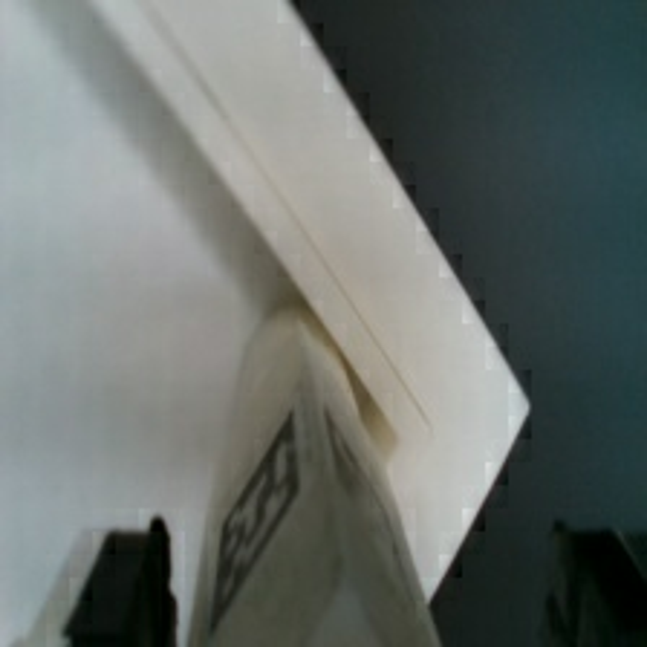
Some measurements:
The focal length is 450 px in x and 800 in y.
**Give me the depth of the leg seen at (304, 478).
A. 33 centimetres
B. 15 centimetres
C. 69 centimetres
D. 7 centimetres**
D

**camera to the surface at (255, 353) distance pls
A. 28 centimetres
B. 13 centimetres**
B

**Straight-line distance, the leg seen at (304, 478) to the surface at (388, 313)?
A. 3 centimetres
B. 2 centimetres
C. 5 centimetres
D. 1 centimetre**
C

